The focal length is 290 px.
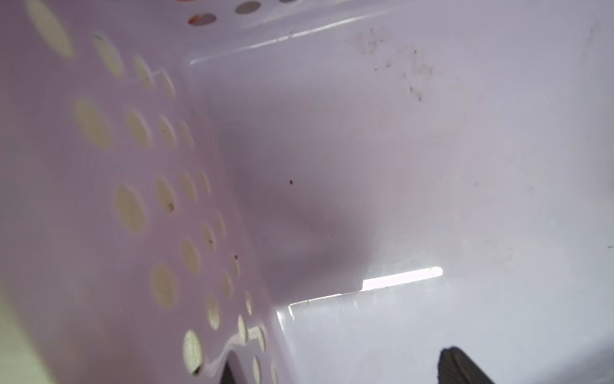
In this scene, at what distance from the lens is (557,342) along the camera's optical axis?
155 mm

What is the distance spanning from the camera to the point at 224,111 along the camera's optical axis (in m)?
0.121

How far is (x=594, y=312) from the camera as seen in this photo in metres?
0.155

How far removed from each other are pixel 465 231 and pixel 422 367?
7.2cm

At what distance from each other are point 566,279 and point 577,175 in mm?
57

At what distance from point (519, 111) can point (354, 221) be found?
3.84 inches

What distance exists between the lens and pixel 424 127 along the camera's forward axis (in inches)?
5.14

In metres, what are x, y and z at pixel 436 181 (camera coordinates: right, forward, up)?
(0.063, 0.134, 0.005)

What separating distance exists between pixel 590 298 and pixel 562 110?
10.8cm

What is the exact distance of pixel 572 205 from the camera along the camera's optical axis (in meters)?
0.144

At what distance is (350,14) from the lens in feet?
0.391

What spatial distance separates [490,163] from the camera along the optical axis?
13.6 centimetres

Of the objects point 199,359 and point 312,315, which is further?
point 312,315

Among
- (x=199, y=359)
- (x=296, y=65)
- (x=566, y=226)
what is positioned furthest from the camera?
(x=566, y=226)

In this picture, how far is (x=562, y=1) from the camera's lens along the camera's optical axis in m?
0.129

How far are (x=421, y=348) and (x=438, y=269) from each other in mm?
41

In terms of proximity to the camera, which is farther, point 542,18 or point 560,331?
point 560,331

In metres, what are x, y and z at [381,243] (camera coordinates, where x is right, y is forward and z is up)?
(0.037, 0.136, -0.024)

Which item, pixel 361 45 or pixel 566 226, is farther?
pixel 566 226

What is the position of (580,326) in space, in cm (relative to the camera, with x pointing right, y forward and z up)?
(16.6, 15.5, -7.6)

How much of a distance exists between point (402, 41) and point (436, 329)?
134 mm

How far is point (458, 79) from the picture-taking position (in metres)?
0.129

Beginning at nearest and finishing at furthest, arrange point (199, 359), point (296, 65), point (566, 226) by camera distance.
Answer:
1. point (199, 359)
2. point (296, 65)
3. point (566, 226)
